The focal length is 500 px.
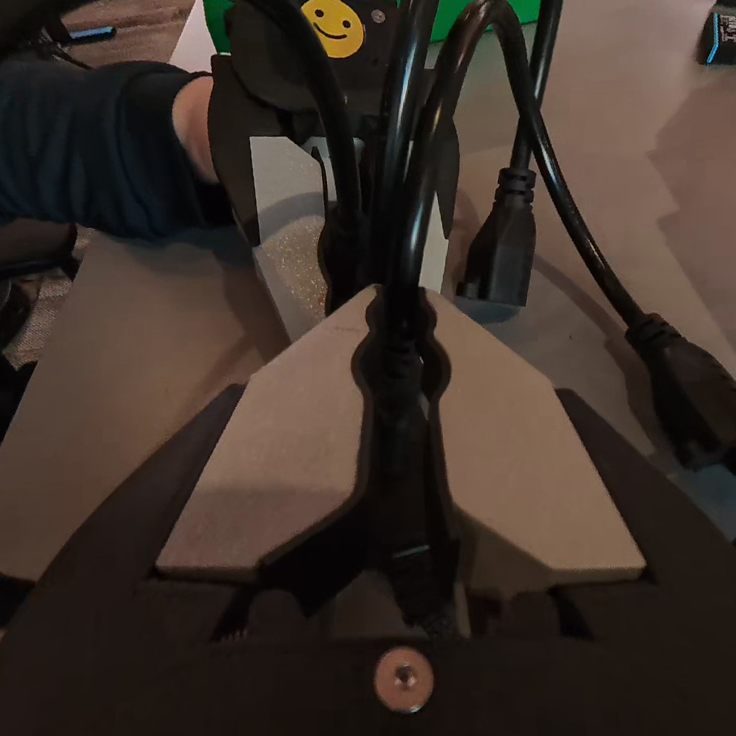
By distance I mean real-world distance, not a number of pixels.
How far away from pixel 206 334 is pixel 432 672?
0.236 m

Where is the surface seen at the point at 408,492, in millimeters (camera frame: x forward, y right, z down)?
(163, 14, 40)

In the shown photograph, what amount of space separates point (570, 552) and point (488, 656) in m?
0.020

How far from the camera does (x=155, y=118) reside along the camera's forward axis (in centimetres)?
26.2

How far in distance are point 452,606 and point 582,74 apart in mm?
376

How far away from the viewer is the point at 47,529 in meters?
0.218

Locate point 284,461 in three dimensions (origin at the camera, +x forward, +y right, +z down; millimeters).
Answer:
(82, -13, 15)

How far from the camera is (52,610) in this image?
0.210 feet

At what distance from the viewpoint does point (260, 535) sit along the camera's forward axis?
2.78 inches

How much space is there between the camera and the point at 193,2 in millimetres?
2766

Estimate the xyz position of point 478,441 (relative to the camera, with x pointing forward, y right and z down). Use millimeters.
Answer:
(83, 19, 12)

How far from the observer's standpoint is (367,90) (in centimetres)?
18.6

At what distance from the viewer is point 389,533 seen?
16.6 centimetres

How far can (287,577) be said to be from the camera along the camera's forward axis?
0.222 ft

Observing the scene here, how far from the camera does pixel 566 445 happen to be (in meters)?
0.082
